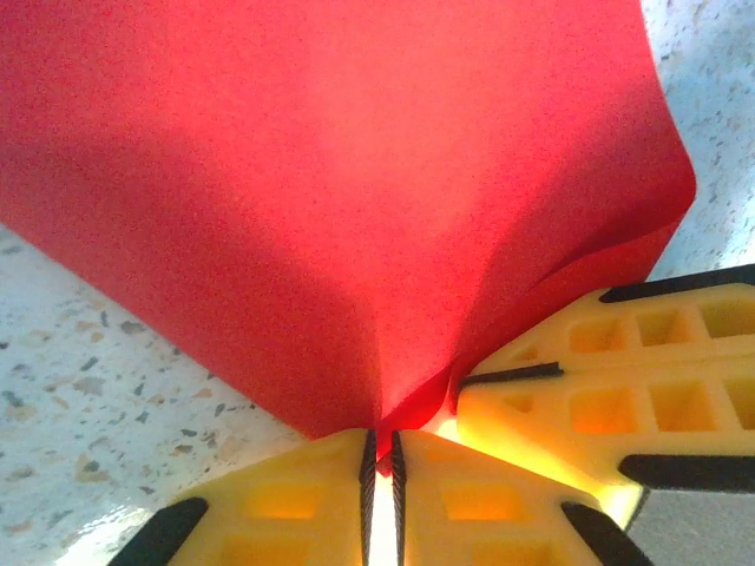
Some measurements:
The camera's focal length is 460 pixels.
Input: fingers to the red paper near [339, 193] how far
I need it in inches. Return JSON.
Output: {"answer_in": 2.1}
